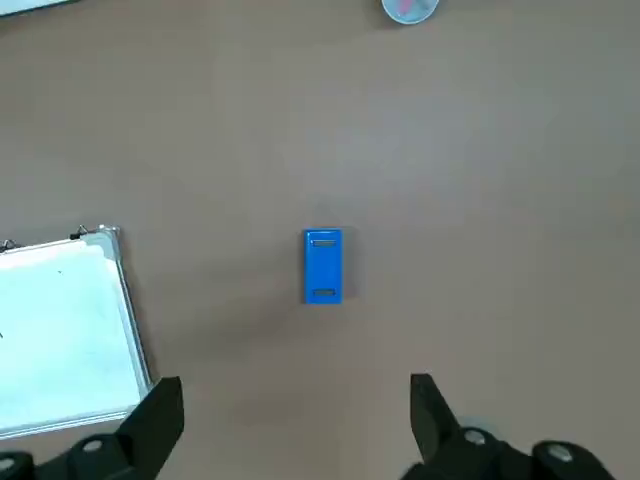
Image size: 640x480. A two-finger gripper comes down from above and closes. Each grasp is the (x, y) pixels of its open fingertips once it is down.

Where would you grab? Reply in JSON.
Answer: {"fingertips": [[300, 264], [347, 264]]}

